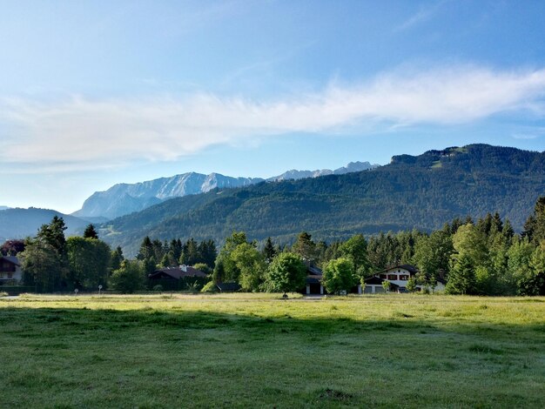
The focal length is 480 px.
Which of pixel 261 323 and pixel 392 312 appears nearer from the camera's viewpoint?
pixel 261 323

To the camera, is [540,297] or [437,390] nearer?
[437,390]

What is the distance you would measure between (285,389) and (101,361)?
8519 mm

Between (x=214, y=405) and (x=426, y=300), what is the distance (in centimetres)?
5855

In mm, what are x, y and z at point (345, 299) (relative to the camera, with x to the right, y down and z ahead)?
(10778, 14134, 71500)

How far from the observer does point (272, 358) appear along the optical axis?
20.8 metres

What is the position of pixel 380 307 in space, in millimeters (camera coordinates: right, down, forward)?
(11454, 10991, 51375)

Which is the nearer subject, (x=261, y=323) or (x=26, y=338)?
(x=26, y=338)

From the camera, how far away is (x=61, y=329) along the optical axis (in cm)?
3045

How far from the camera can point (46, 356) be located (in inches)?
807

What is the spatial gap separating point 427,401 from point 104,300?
2296 inches

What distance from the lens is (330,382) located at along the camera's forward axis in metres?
16.4

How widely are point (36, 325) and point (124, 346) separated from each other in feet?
37.8

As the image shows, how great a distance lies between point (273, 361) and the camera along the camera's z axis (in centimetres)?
1994

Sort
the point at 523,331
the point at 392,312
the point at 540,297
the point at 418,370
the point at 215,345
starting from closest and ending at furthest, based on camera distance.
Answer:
the point at 418,370, the point at 215,345, the point at 523,331, the point at 392,312, the point at 540,297

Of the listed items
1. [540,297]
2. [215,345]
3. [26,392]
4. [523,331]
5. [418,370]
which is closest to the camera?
[26,392]

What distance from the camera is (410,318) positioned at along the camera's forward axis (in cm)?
3997

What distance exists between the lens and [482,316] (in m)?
42.2

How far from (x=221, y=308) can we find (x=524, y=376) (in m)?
34.6

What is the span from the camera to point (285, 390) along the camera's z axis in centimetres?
1515

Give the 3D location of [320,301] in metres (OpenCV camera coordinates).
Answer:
(6.46, 12.98, 64.50)

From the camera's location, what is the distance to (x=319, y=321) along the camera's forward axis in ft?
124

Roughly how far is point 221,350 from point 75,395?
10.2 metres
